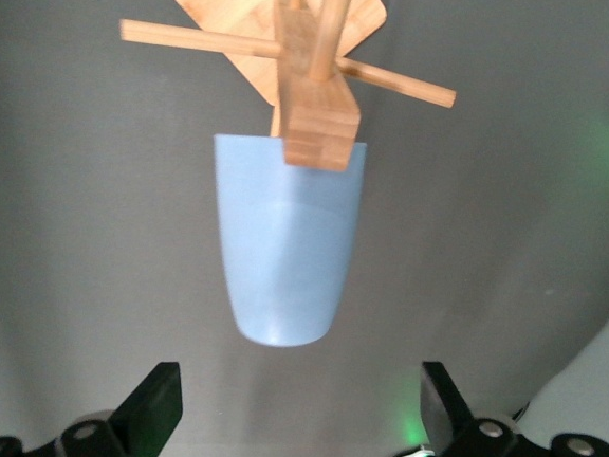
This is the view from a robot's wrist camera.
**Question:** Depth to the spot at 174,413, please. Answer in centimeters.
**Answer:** 14.7 centimeters

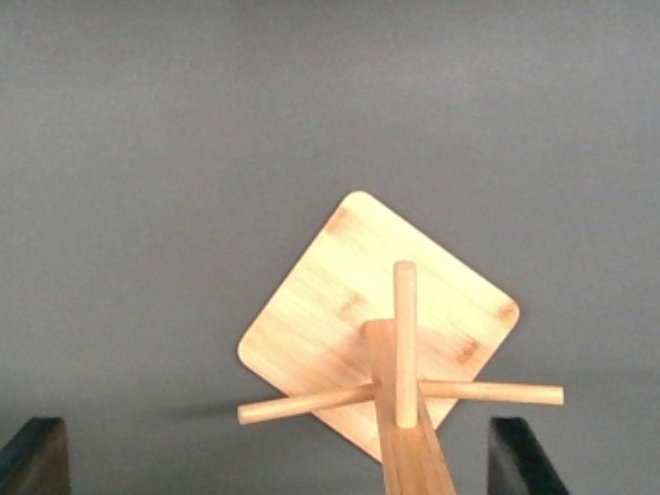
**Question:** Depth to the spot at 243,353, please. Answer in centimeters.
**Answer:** 55.8 centimeters

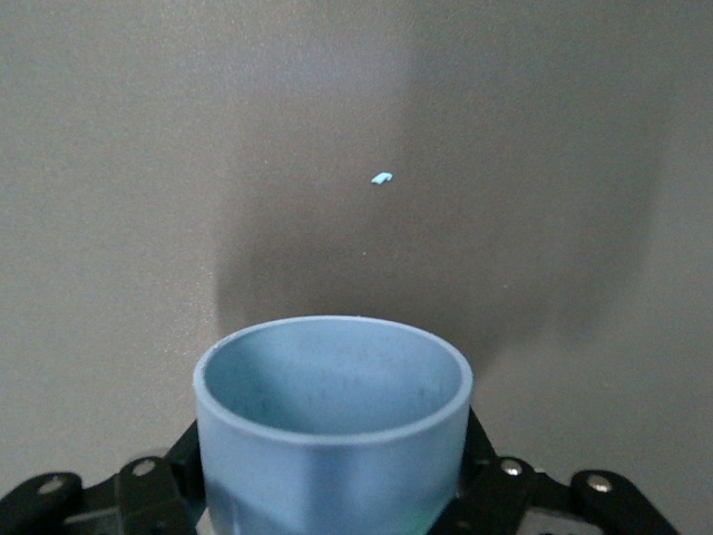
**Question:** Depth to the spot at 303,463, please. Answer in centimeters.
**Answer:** 8.7 centimeters

